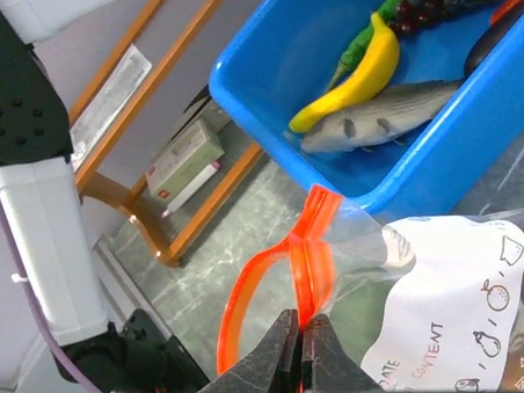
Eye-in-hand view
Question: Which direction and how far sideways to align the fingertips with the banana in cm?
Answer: Right: 4.0 centimeters.

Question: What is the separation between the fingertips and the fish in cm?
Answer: 38.8 centimeters.

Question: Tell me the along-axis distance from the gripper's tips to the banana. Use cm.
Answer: 40.9 centimeters.

